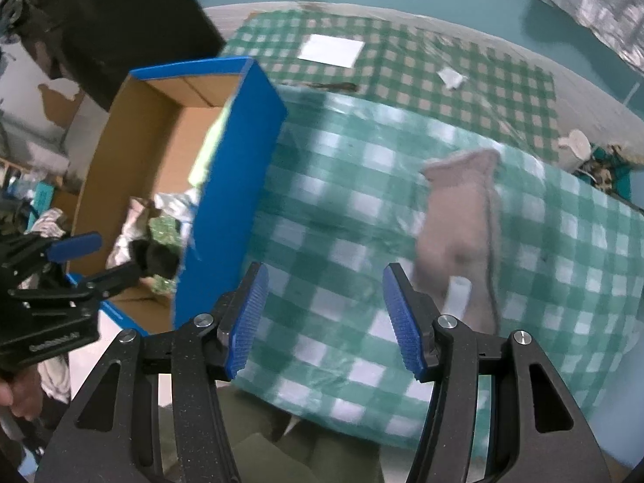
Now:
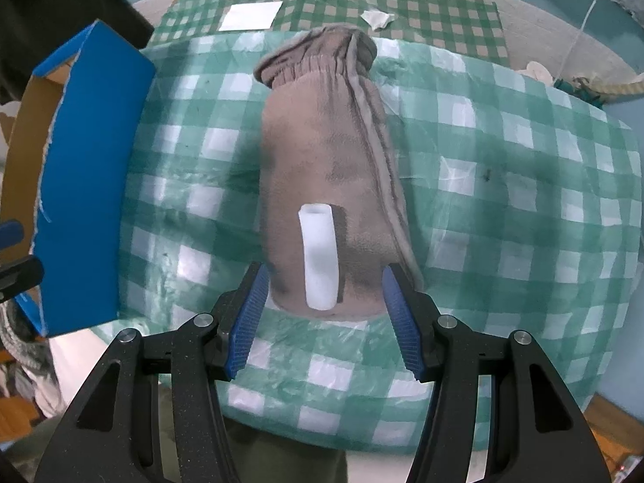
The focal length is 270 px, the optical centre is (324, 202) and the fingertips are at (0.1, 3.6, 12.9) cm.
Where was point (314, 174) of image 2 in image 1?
[460, 257]
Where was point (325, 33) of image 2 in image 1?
[479, 156]
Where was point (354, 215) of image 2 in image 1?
[476, 286]
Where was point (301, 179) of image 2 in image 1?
[451, 258]
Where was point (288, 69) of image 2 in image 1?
[450, 175]
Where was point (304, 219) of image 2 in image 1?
[452, 287]
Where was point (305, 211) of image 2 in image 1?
[454, 281]
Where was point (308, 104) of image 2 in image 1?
[464, 207]
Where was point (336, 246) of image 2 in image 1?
[466, 307]
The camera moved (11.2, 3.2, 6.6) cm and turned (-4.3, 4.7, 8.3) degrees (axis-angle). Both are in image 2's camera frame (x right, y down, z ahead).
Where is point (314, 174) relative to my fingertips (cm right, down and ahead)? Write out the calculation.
Same point in image 1: (460, 257)
Lens distortion: too large to triangulate
Depth by eye ≈ 15.3 cm
Right of the camera = (x - centre x) · depth / focal length = (314 - 324) · 15.3 / 270 = -0.6 cm
Down from the camera = (y - centre y) · depth / focal length = (174 - 202) · 15.3 / 270 = -1.6 cm
Offset = (right, down, depth) - fingertips = (-0.6, -1.6, 15.3) - (0.1, 3.6, 12.9) = (-0.7, -5.2, 2.4) cm
If I closed now, would that point be between the fingertips? no
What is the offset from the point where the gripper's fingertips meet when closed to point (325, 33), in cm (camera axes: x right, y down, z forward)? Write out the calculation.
Same point in image 1: (479, 156)
Lens distortion: too large to triangulate
Depth by eye ≈ 15.0 cm
Right of the camera ≈ 0.0 cm
Down from the camera ≈ -10.9 cm
Offset = (right, down, depth) - fingertips = (0.0, -10.9, 15.0) - (0.1, 3.6, 12.9) = (-0.1, -14.5, 2.1) cm
If I closed now, would that point be between the fingertips? no
